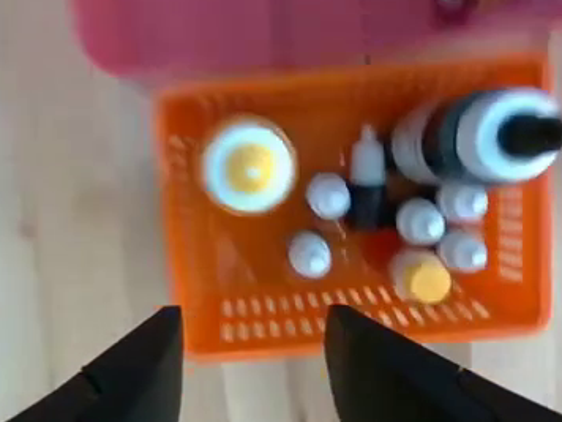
<question>3 centimetres of clearance, enough for the yellow cap at 428,277? (yes/no)</question>
<answer>Yes</answer>
<question>How far does the camera sit from the small black dropper at 532,135? A rough figure will do. Spell it out.</question>
<answer>Fifteen centimetres</answer>
<question>Straight-line distance, the small black dropper at 532,135 to the orange basket at 256,308? A rough figure will do. Spell it out.</question>
<answer>Fourteen centimetres</answer>
